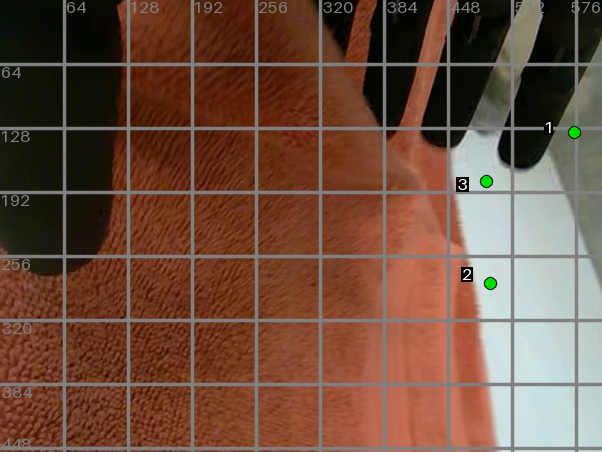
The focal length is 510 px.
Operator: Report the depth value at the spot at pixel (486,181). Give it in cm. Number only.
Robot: 47.5
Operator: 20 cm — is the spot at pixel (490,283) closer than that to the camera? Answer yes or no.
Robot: No
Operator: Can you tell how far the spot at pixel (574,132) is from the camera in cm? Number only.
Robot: 69.3
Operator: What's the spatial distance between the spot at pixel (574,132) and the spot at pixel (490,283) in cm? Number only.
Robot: 42.7
